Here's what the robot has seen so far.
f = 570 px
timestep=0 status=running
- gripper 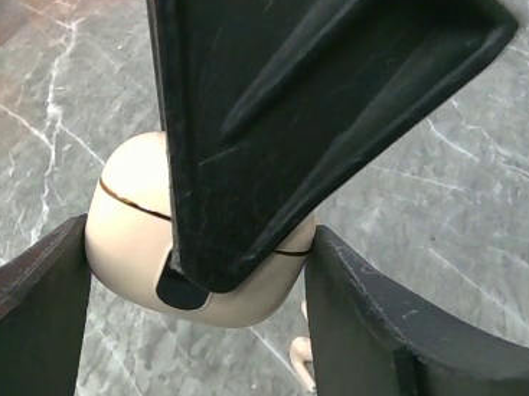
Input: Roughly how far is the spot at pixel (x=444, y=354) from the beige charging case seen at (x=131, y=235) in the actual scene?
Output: approximately 7.7 centimeters
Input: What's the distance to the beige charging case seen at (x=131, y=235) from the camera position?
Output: approximately 12.7 centimeters
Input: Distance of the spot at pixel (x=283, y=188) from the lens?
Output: approximately 11.0 centimeters
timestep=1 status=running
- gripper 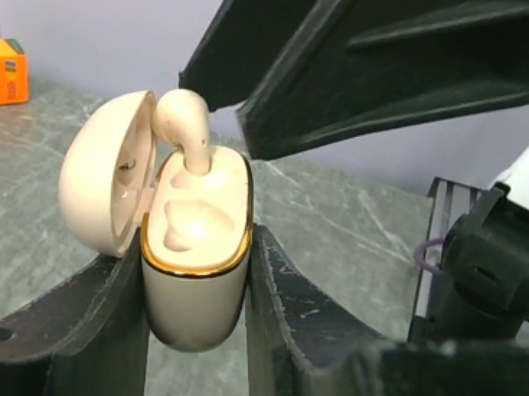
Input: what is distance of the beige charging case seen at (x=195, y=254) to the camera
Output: approximately 11.0 centimeters
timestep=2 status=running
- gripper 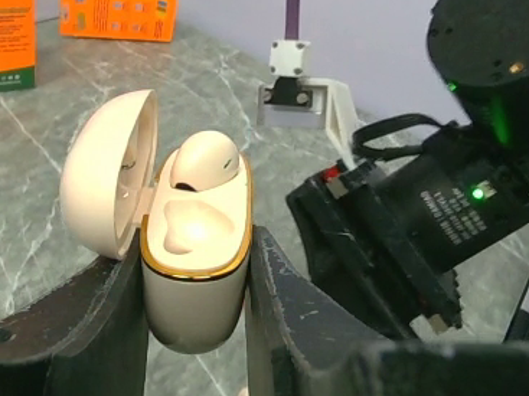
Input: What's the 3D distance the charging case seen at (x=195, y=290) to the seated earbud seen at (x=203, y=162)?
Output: approximately 3.4 centimeters
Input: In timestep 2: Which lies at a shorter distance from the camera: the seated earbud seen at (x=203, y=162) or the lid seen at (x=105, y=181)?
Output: the lid
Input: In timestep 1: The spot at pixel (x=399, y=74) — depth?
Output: approximately 14.9 centimeters
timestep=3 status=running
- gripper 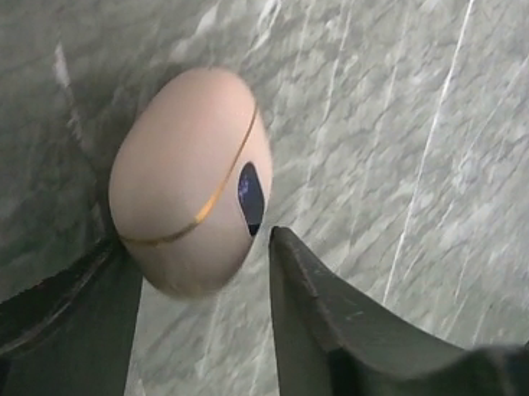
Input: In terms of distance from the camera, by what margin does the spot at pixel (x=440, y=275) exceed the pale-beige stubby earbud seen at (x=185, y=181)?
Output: approximately 18.4 centimeters
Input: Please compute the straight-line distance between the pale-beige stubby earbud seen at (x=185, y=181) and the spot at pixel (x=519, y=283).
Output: approximately 34.1 centimeters
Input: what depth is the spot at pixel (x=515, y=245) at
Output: approximately 36.4 centimeters
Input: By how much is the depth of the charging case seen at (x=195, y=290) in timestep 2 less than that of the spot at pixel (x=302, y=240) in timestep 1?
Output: 49.9 centimeters
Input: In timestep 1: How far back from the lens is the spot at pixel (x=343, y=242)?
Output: approximately 62.0 centimeters
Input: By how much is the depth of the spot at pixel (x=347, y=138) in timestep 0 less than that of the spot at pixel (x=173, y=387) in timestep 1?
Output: 32.5 centimeters
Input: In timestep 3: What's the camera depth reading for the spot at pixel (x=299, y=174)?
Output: approximately 19.2 centimeters
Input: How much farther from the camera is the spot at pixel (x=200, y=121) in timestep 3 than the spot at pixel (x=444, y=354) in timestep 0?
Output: 5.2 centimeters
